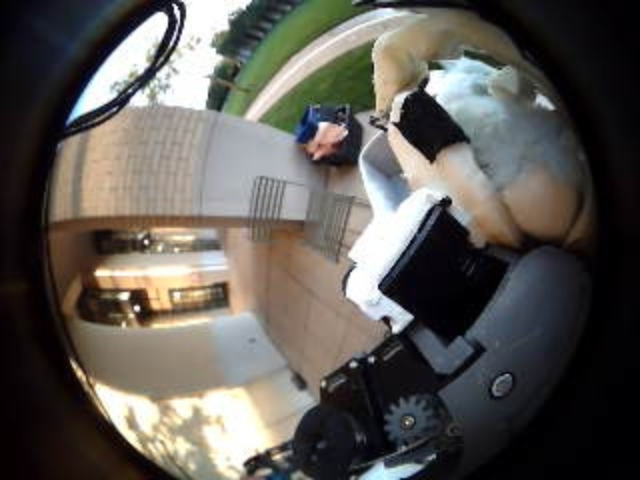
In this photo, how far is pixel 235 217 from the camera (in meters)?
1.111

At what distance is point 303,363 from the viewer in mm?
2028

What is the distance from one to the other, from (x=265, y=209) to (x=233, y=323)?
357.6cm

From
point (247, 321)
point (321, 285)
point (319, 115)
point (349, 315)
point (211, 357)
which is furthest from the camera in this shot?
point (247, 321)

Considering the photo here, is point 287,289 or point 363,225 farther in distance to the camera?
point 287,289

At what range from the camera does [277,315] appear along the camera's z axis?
258.8 cm

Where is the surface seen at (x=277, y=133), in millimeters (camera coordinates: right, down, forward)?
(-359, -900, 1147)

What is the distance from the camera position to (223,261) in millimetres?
4743

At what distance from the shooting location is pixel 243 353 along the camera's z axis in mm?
2478

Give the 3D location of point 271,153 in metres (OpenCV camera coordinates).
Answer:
(-0.401, -0.706, 1.166)

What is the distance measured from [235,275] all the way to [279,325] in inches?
123.02

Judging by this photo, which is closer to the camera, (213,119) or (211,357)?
(213,119)

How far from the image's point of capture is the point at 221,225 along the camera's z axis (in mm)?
1183

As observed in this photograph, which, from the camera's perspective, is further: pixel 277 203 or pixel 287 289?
pixel 287 289

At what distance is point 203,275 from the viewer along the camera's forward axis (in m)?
4.158

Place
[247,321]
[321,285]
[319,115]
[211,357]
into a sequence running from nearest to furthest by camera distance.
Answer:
[319,115] → [321,285] → [211,357] → [247,321]

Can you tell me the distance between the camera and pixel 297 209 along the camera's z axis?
1.443 metres

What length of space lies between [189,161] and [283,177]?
774 millimetres

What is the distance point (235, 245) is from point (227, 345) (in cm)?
302.8

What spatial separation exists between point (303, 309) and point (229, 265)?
4155mm

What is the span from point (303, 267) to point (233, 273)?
410.8cm

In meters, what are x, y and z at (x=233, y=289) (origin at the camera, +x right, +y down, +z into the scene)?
(-3.048, 1.903, 4.848)

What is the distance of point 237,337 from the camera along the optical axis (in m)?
2.820
